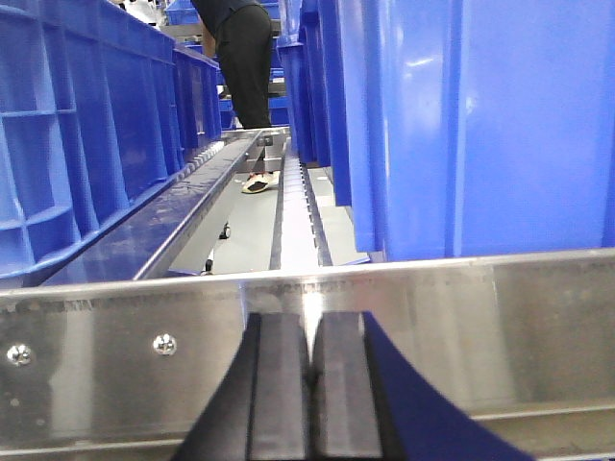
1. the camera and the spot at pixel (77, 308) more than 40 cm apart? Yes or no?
No.
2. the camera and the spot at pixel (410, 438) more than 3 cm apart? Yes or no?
Yes.
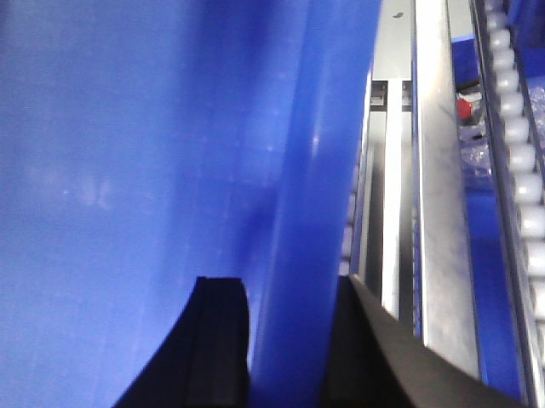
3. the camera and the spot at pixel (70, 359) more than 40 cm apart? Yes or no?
No.
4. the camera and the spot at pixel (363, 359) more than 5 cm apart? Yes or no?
Yes.
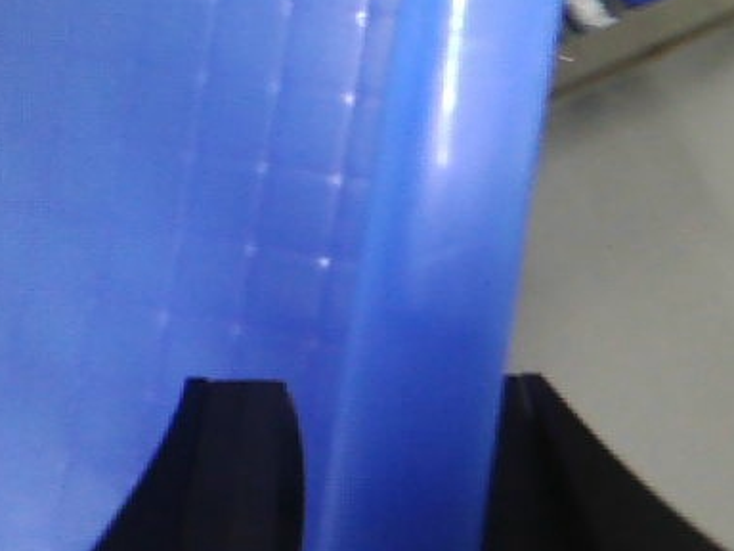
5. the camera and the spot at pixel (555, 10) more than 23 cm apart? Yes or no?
No.
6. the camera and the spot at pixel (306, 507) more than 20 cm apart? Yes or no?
No.
